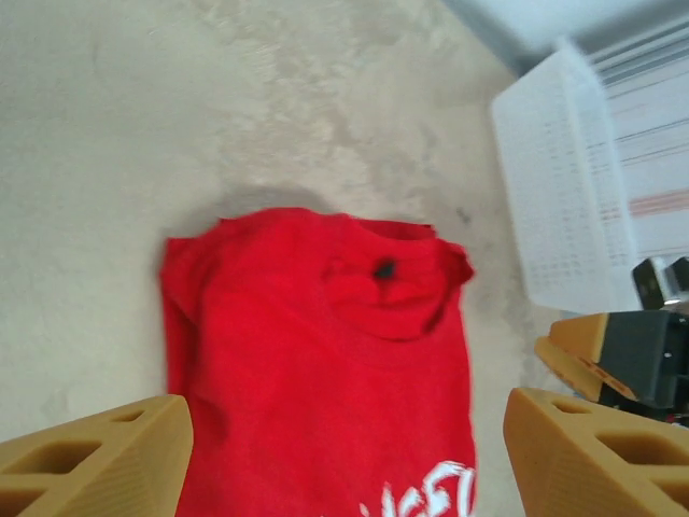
[INFO] farther object (the spot at pixel column 550, row 421 | the shirt at column 323, row 345): the shirt at column 323, row 345
[INFO] camera-nearest of the spot at pixel column 587, row 242 and the spot at pixel column 649, row 169: the spot at pixel column 587, row 242
[INFO] d(the shirt at column 323, row 345, the spot at pixel column 550, row 421): 187mm
[INFO] range to the spot at pixel column 186, row 108: 223mm
[INFO] front-most of the spot at pixel column 191, row 39, the spot at pixel column 199, row 389: the spot at pixel column 199, row 389
[INFO] range the spot at pixel column 561, row 254 to the spot at pixel column 191, row 39: 450mm
[INFO] estimated 3D distance, the spot at pixel column 649, row 169 to the spot at pixel column 186, row 108: 728mm
